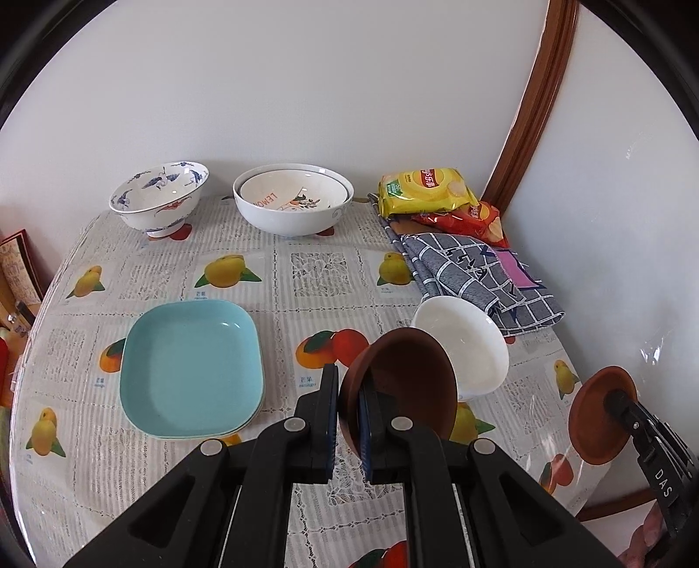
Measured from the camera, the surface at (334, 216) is 38.1 centimeters away.
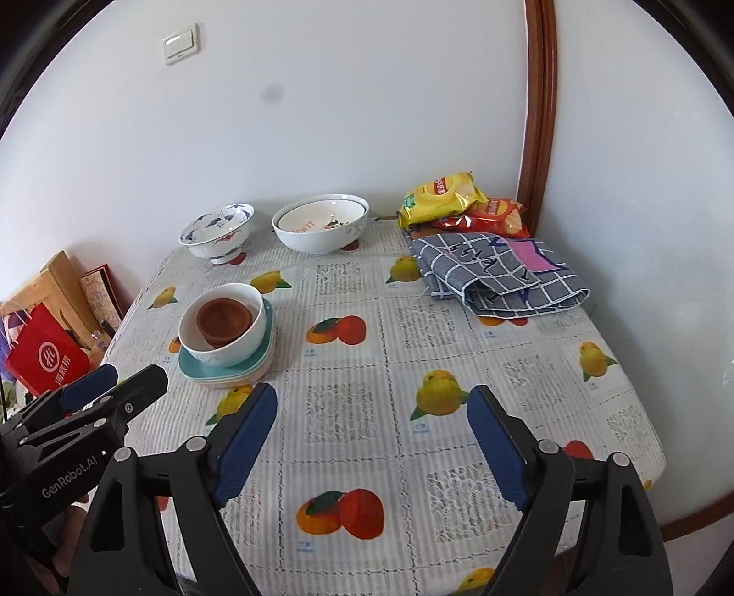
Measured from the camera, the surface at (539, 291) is 40.0 centimeters away.
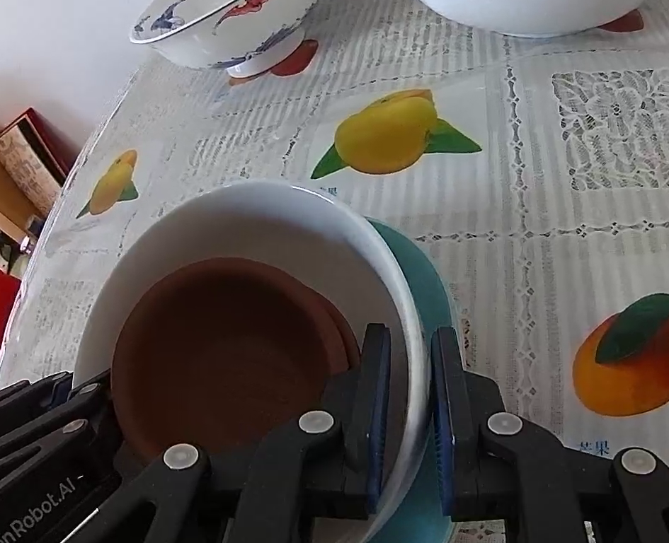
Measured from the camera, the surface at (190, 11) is 34.7 centimeters away.
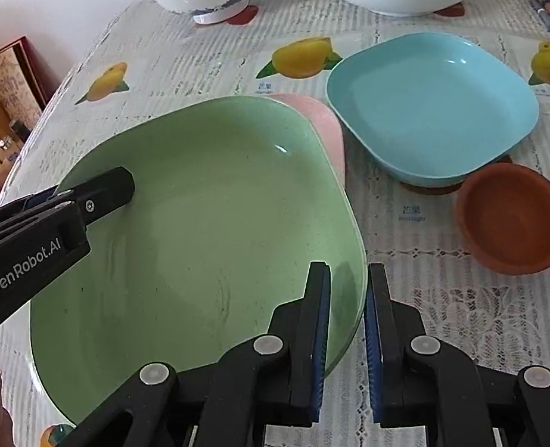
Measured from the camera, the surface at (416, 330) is 8.3 centimeters away.
